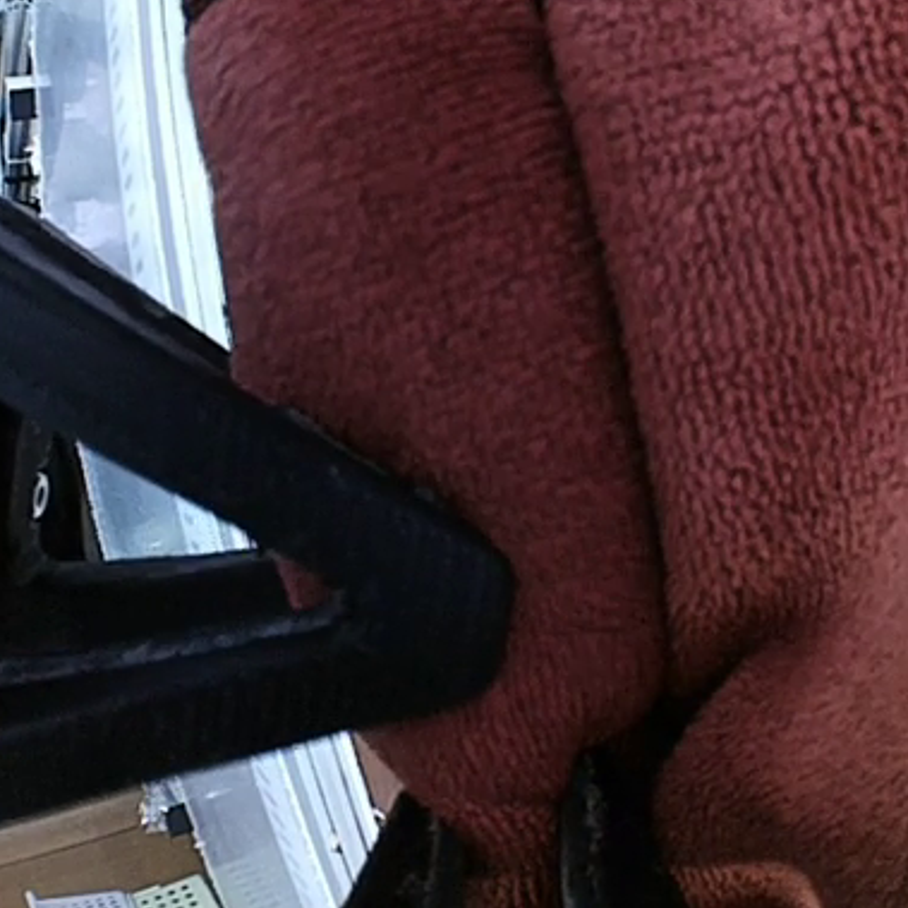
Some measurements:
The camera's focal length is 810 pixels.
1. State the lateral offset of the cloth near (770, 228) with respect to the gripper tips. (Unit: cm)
It comes to 1.9 centimeters to the right.
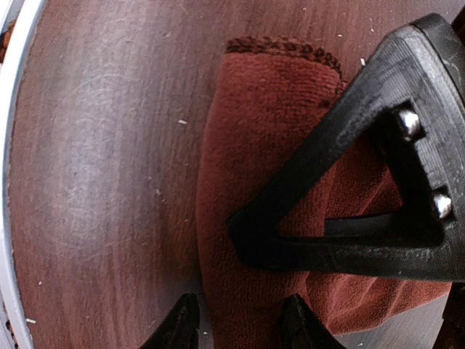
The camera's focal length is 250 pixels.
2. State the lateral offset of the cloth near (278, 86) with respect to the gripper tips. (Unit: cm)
It comes to 1.0 centimeters to the right.
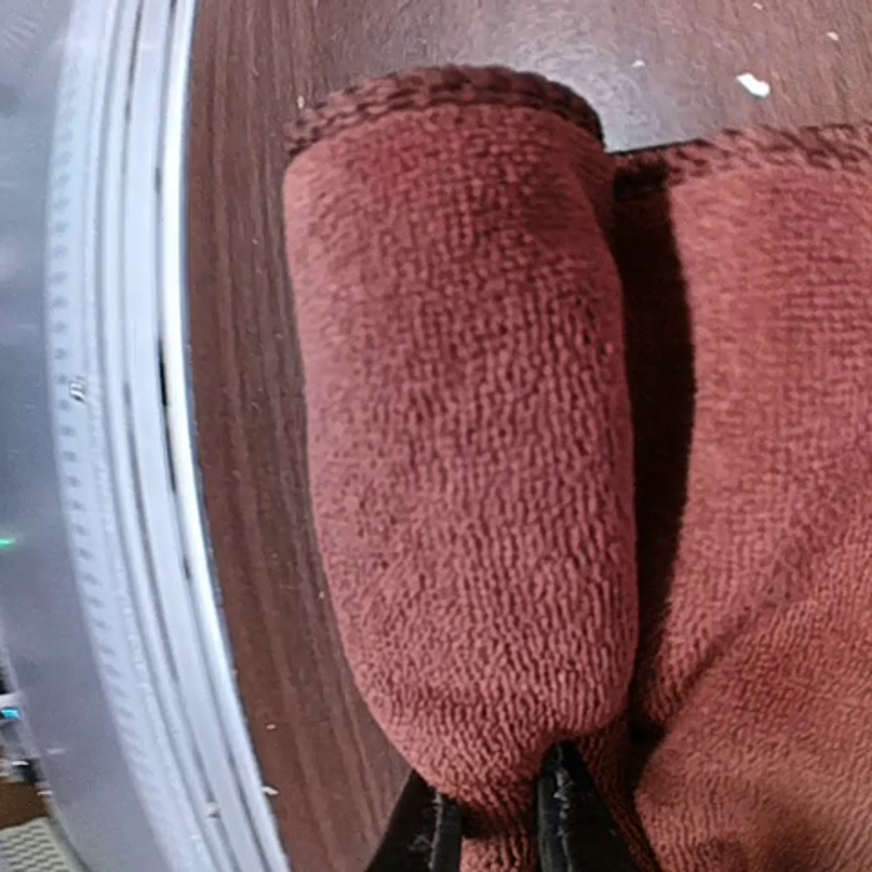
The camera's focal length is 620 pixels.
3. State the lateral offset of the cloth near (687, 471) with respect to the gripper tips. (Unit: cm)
It comes to 2.4 centimeters to the right.
